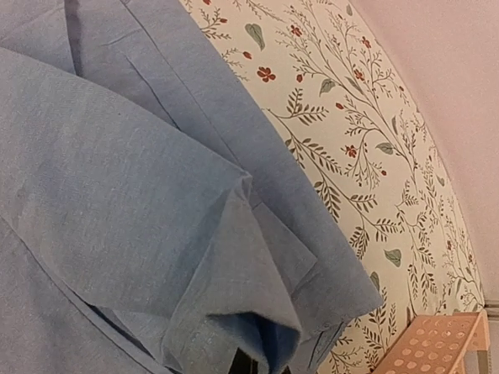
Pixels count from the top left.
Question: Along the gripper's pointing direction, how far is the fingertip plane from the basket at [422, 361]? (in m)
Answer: about 0.057 meters

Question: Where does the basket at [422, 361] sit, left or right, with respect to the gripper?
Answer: right

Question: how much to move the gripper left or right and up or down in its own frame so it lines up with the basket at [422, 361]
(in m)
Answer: 0.150 meters right / 0.131 meters down

